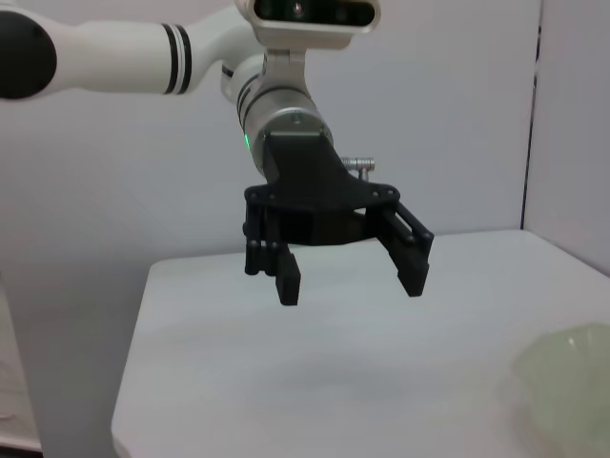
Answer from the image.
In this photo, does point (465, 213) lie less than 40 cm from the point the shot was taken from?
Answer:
no
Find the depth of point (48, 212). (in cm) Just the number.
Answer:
81.9
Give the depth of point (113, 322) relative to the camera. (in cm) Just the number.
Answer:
88.4
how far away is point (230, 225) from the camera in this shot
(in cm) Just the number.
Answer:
87.1
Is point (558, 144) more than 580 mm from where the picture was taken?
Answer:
yes
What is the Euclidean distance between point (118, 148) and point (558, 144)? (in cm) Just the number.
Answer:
62.1
